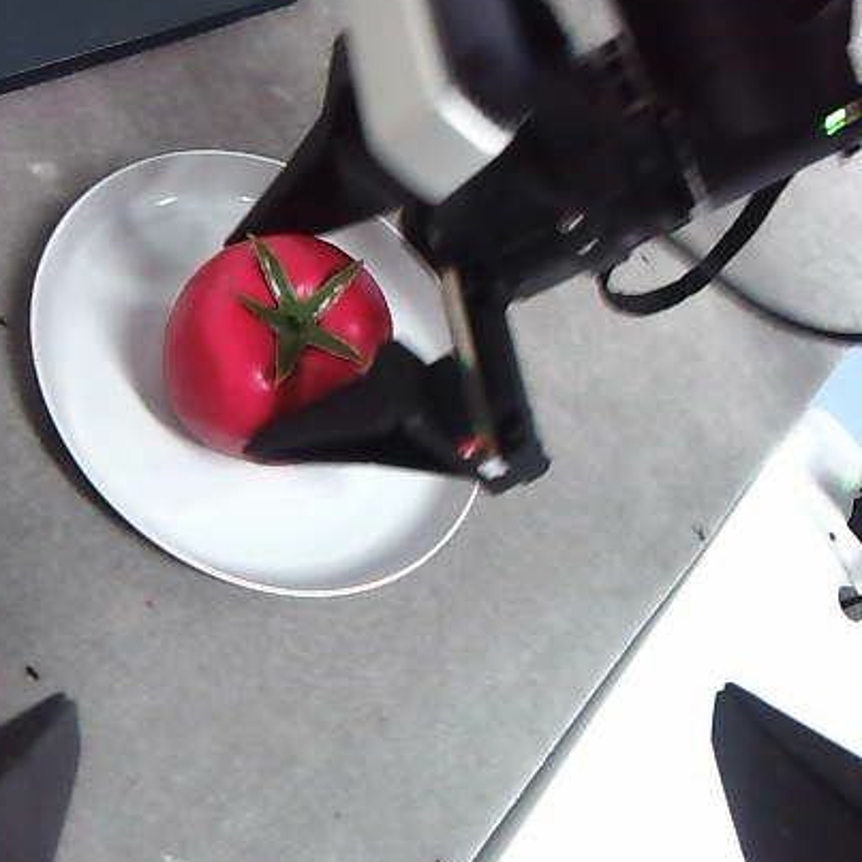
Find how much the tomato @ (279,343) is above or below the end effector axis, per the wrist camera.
Up by 1 mm
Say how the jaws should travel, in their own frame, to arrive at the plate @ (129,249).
Left by 104 mm, then up by 25 mm, then forward by 273 mm
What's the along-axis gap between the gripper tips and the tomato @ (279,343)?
215 mm
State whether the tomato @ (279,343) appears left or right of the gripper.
Left
